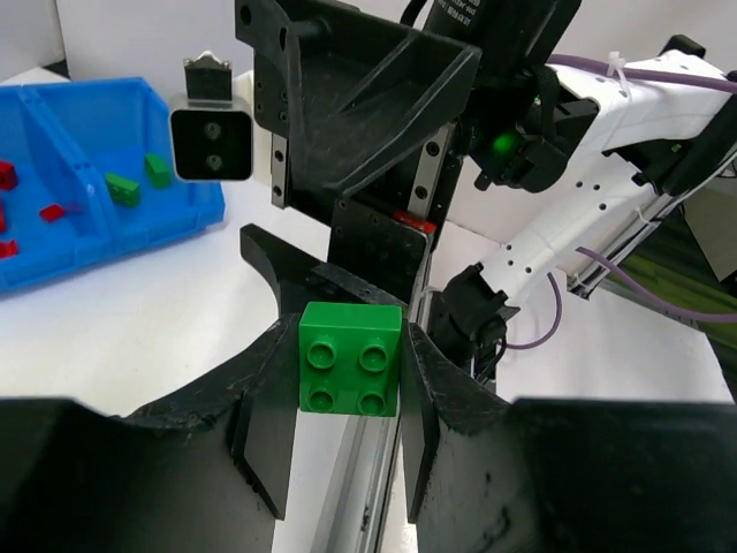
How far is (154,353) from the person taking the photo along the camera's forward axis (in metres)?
0.511

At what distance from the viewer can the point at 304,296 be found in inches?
8.14

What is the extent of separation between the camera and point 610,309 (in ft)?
2.839

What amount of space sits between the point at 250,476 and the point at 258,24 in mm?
166

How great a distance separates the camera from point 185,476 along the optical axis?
0.054 m

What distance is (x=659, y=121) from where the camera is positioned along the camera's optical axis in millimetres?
362

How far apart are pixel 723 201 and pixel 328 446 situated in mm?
3786

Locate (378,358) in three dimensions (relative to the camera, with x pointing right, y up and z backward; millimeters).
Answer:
(3, -24, -141)

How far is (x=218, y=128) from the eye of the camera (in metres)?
0.238

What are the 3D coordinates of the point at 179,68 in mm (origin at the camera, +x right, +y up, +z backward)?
(-326, 364, -770)

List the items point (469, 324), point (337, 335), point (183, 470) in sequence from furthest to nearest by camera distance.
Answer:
1. point (469, 324)
2. point (337, 335)
3. point (183, 470)

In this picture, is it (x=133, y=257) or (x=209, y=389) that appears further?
(x=133, y=257)

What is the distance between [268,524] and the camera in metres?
0.098

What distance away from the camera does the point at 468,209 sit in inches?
32.80

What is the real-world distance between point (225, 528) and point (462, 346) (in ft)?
1.798

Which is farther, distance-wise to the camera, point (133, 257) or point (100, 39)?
point (100, 39)

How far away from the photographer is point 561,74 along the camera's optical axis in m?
0.315

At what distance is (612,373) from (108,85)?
0.885 metres

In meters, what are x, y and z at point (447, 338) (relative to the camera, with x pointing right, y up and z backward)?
(0.105, -0.077, -0.604)

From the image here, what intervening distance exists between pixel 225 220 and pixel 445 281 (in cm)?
36.2

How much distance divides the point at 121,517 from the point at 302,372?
0.096m

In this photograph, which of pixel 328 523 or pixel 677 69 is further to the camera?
pixel 328 523

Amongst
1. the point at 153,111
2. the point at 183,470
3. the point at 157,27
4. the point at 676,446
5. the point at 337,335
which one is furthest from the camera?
the point at 157,27
